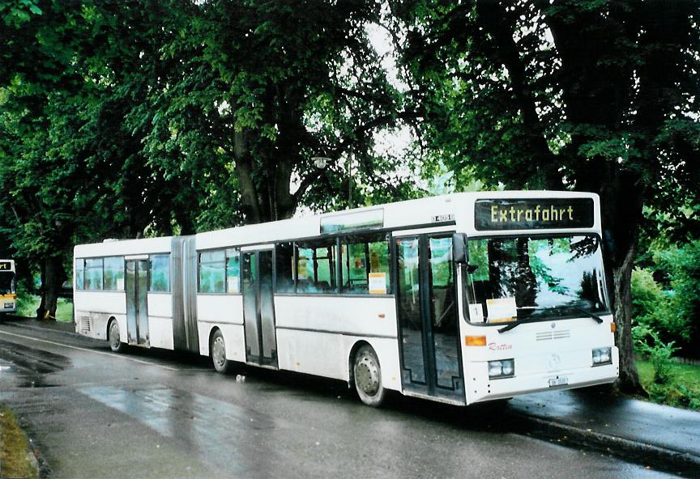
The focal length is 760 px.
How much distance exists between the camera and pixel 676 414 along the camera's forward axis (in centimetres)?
1023

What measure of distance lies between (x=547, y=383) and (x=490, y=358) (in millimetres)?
929

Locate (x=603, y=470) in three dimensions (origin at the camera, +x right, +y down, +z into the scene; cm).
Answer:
(259, 236, 777)

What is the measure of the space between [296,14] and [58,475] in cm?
1087

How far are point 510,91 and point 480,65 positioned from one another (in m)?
0.91

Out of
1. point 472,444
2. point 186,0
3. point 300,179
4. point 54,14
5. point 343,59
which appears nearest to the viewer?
point 472,444

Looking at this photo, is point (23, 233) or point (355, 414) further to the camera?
point (23, 233)

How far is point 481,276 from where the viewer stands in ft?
31.2

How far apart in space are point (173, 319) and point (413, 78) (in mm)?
8631

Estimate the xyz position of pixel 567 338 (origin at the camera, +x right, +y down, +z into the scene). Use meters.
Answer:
(2.80, 1.28, 9.82)

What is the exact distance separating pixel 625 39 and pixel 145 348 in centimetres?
1716

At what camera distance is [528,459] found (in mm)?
8195

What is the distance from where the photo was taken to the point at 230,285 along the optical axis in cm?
1608

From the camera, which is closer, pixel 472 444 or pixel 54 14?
pixel 472 444

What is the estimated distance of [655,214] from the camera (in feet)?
43.2

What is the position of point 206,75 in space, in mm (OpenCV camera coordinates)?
(-3743, -4270, 19844)

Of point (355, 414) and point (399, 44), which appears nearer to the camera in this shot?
point (355, 414)

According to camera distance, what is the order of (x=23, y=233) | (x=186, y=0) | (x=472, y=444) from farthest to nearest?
(x=23, y=233), (x=186, y=0), (x=472, y=444)

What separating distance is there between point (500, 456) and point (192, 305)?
36.2 feet

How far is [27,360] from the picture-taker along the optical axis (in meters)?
19.2

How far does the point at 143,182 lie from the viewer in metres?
29.1

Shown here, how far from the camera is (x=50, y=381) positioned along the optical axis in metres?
14.9

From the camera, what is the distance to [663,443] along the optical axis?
28.0 ft
